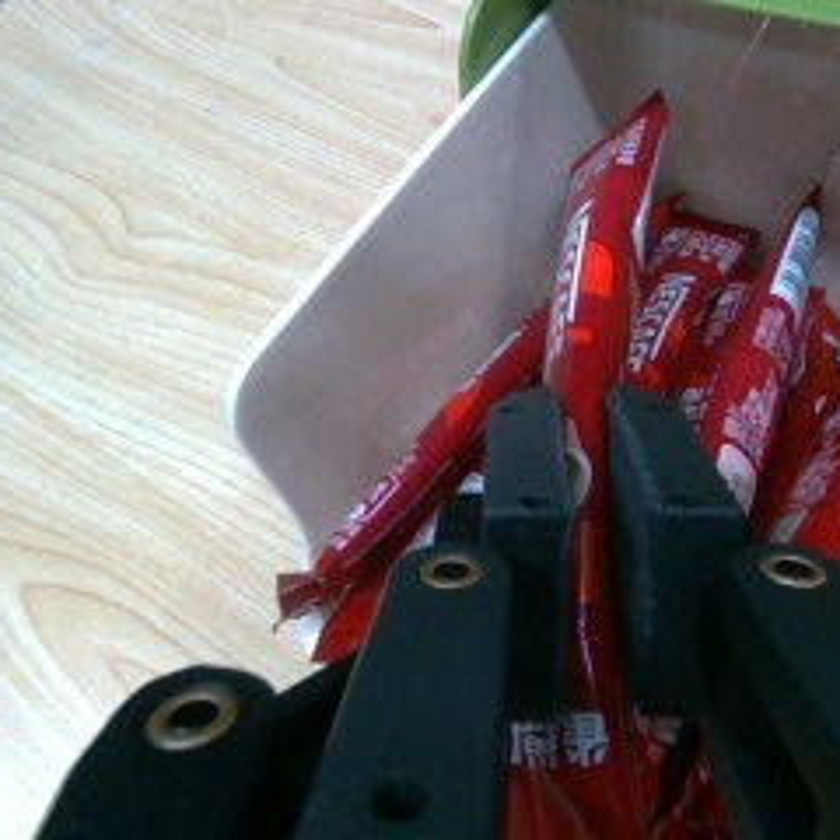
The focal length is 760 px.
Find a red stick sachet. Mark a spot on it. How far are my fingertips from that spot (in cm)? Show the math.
Where the fingertips would meet: pixel (562, 463), depth ≈ 11.2 cm
Red stick sachet: pixel (747, 393), depth ≈ 14.0 cm
Forward = object depth - fingertip depth = 14.0 - 11.2 = 2.8 cm
Right of the fingertips ≈ 3.6 cm
Down from the fingertips ≈ -1.1 cm
Straight-line distance = sqrt(forward^2 + right^2 + down^2) = sqrt(2.8^2 + 3.6^2 + (-1.1)^2) = 4.7 cm
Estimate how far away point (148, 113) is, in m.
0.33
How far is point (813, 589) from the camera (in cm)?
6.9
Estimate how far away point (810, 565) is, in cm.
7.3
